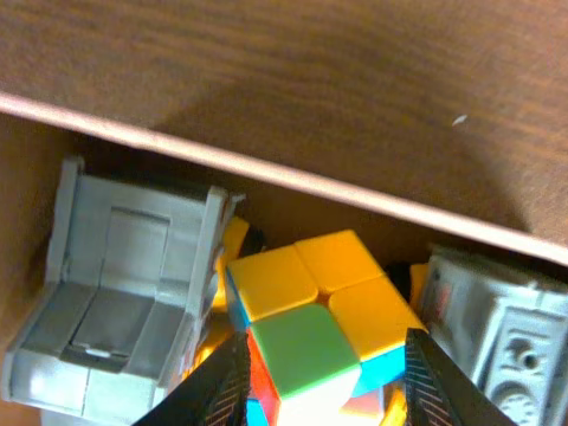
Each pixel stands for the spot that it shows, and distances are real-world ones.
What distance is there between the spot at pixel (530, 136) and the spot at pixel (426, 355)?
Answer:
5.3 inches
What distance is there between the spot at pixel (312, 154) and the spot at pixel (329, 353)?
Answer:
3.5 inches
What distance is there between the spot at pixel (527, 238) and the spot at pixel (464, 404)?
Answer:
5.5 inches
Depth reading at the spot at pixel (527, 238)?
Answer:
6.7 inches
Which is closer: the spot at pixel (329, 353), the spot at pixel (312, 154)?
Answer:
the spot at pixel (329, 353)
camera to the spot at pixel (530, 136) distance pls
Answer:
6.5 inches
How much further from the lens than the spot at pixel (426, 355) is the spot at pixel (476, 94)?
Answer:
3.4 inches
